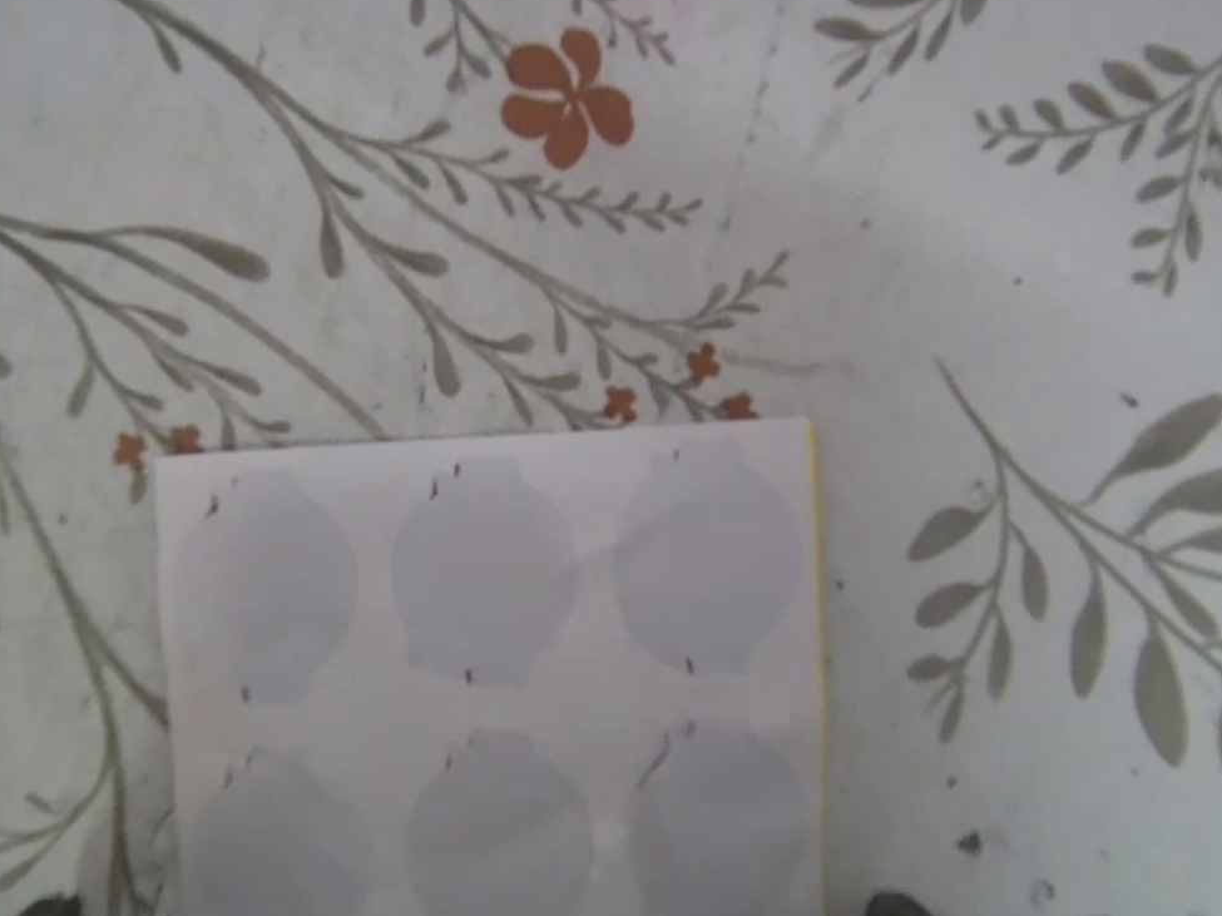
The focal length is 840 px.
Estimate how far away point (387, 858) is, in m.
0.096
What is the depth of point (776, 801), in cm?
9.5
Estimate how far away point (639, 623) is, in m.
0.095
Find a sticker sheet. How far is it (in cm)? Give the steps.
Location: (491, 709)
Endpoints: (177, 855), (823, 820)
Span in the image = √((823 − 177)² + (855 − 820)²) = 647 px
Physical span ≈ 7.3 cm
Depth = focal length × physical span ÷ span in the image = 840 × 7.3 ÷ 647 = 9.5 cm
